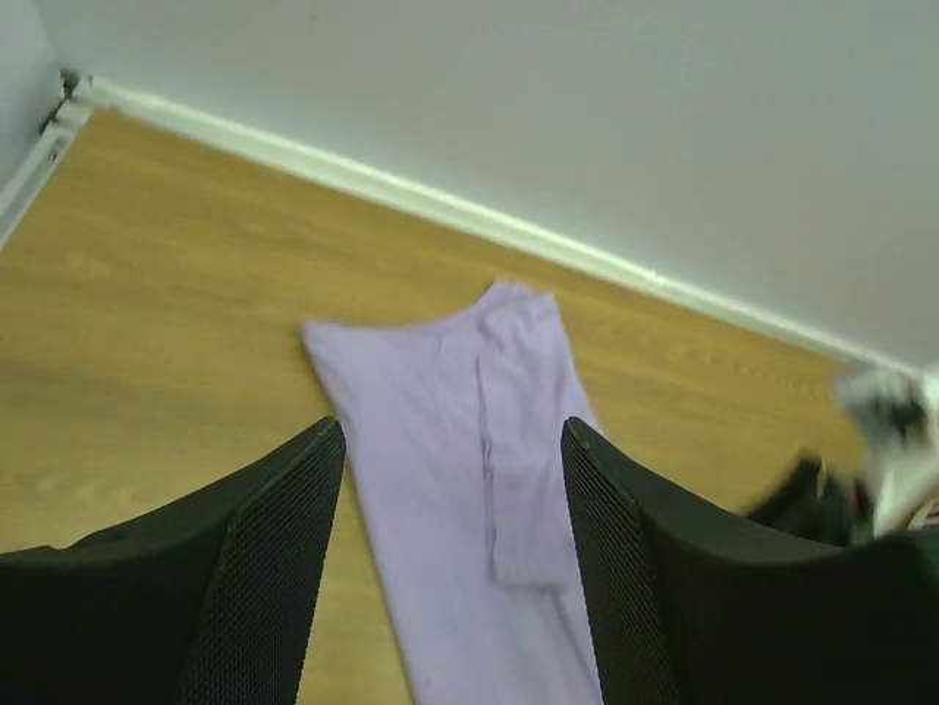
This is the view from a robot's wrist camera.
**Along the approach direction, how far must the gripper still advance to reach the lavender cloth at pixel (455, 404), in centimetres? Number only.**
20.2

